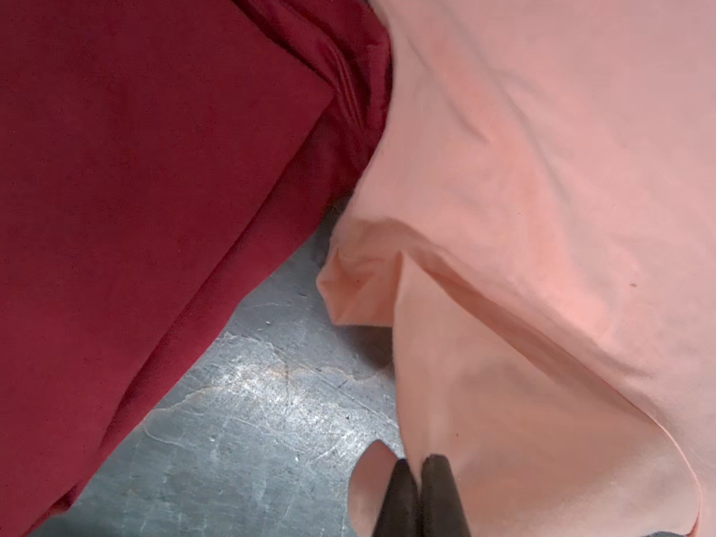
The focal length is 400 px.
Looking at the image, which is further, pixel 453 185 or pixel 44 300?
pixel 453 185

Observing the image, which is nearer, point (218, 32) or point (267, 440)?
point (218, 32)

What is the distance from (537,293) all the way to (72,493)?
7.40 inches

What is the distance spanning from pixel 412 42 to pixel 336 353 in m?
0.119

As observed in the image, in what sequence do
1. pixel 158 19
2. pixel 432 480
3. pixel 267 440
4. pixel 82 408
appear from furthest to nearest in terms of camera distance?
pixel 267 440, pixel 82 408, pixel 158 19, pixel 432 480

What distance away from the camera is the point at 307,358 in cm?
16.9

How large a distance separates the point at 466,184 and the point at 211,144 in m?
0.093

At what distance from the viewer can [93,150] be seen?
0.123 m

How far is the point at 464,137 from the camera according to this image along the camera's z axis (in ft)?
0.510

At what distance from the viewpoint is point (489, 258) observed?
165 mm

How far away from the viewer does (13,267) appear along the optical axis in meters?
0.126

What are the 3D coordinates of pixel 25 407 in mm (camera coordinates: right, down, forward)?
(-95, 38, 135)

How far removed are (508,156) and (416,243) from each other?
0.179 feet

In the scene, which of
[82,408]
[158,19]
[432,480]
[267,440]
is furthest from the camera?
[267,440]

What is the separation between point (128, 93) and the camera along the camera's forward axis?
0.121 metres

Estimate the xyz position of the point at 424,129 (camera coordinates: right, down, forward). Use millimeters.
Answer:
(27, -51, 151)

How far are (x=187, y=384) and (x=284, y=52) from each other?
11.6 centimetres

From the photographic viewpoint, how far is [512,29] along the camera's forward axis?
0.507 ft

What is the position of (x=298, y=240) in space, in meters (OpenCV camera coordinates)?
(-0.020, -0.010, 0.151)

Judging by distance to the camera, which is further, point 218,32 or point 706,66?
point 706,66

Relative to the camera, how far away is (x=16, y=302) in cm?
12.9

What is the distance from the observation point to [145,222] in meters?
0.130
